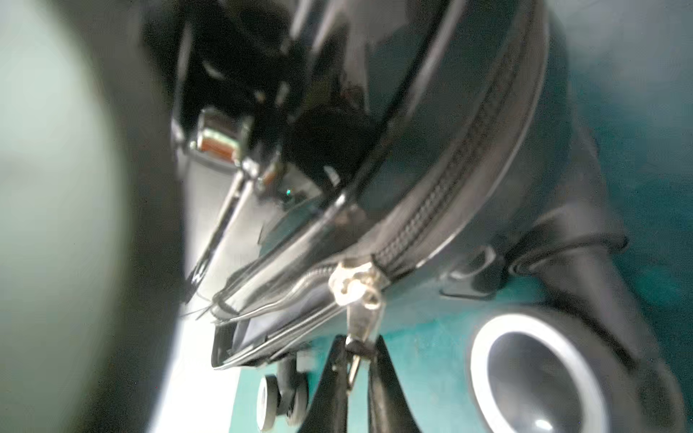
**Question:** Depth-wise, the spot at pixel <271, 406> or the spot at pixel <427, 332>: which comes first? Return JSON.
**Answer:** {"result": "spot at pixel <427, 332>"}

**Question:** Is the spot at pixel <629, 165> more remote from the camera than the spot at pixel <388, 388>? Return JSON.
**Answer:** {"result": true}

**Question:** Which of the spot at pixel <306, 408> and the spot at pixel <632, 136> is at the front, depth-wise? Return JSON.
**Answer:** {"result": "spot at pixel <632, 136>"}

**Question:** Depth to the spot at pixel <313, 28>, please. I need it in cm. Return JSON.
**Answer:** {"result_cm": 5.3}

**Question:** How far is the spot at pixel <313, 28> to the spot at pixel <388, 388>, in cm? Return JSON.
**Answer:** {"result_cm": 8.8}

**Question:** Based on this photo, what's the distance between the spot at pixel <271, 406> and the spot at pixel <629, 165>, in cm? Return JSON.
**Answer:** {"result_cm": 38.8}

